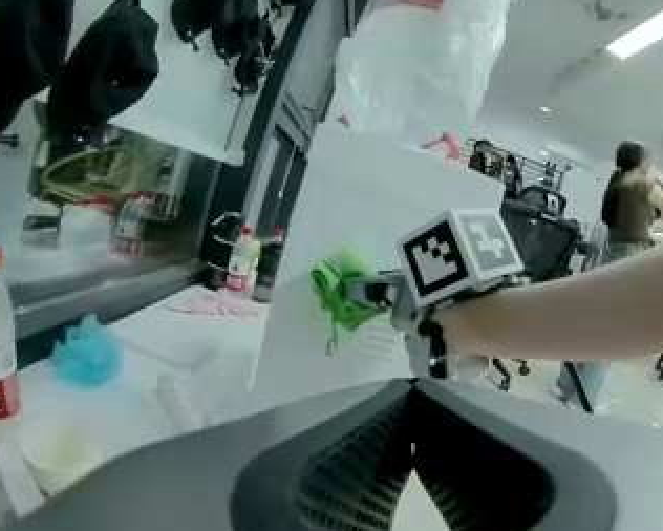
- How far is it from the surface at 403,78 over to the surface at 481,305?
- Around 34.7 cm.
- I want the depth gap: how far behind the surface at 481,305 is the surface at 582,139?
- Estimated 315.9 cm.
- Estimate the distance from the camera to the surface at 298,114.
- Roughly 150.6 cm from the viewpoint.
- Estimate the camera's range to the surface at 659,101.
- I'd estimate 192.3 cm.
- The surface at 403,78 vs the surface at 395,303, which is nearer the lens?
- That would be the surface at 395,303.
- How far does the camera sit from the surface at 462,372?
- 28.2 cm or so.
